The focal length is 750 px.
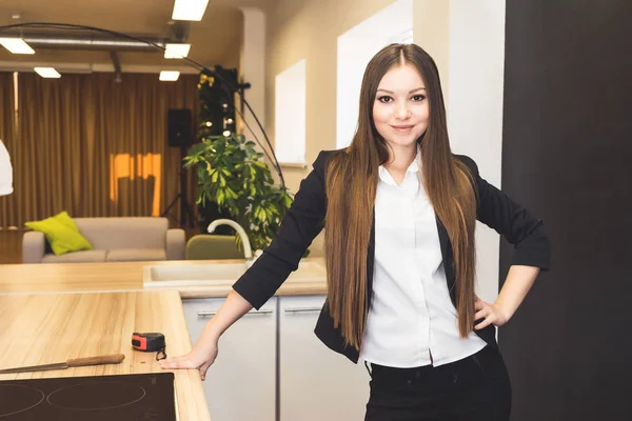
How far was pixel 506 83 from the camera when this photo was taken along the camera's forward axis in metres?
2.79

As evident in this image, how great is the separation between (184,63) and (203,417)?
1144 cm

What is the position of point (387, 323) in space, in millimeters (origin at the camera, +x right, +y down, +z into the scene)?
(157, 250, 1658)

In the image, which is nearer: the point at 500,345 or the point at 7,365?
the point at 7,365

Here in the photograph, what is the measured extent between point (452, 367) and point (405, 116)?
56 centimetres

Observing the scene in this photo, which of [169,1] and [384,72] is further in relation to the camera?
[169,1]

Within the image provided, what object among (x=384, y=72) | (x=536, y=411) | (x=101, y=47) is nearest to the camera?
(x=384, y=72)

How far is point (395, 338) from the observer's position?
1.65 meters

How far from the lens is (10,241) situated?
38.2 ft

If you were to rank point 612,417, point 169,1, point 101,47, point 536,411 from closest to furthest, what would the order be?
point 612,417
point 536,411
point 169,1
point 101,47

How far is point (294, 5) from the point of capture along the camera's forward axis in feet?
20.8

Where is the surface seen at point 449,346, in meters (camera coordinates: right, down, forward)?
(0.29, 0.30, 1.66)

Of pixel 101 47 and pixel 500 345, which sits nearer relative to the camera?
pixel 500 345

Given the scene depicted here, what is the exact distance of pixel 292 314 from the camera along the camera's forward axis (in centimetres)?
309

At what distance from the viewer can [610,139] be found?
7.01 ft

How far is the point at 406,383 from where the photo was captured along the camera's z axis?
1.66m

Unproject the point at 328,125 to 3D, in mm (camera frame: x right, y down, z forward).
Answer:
(81, -564, 5004)

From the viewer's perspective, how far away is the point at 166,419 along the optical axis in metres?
1.28

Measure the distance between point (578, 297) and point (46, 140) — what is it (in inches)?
483

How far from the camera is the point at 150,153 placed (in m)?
13.6

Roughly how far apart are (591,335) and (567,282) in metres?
0.19

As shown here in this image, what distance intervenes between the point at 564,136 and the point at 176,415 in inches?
63.4

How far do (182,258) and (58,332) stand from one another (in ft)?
16.8
